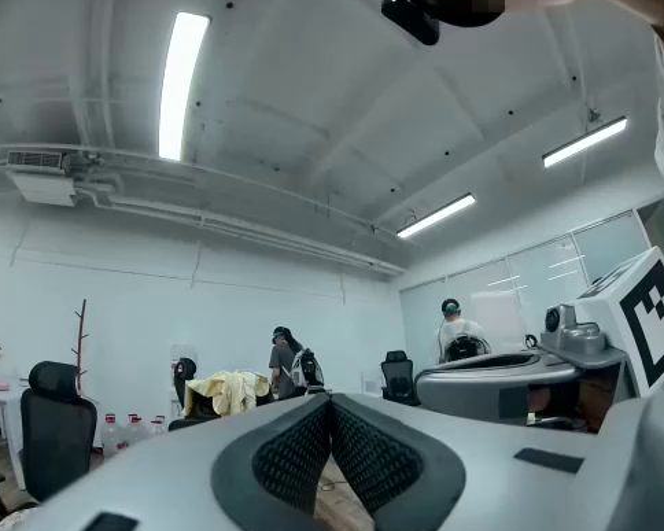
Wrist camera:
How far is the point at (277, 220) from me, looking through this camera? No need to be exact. 3.2 m
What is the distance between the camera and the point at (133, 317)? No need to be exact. 1.7 m
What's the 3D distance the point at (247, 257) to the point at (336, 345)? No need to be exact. 2.0 m
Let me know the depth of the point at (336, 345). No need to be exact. 3.2 m
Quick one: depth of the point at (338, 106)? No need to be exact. 2.2 m
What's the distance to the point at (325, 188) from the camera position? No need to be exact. 3.4 m
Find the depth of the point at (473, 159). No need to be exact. 2.5 m
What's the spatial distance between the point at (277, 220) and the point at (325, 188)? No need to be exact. 1.0 m
